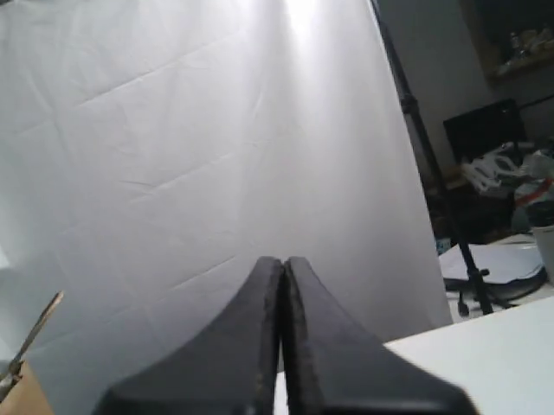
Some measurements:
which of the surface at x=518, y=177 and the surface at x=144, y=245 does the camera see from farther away surface at x=518, y=177
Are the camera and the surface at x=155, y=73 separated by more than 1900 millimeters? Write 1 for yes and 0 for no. 0
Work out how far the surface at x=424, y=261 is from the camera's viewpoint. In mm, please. 1026
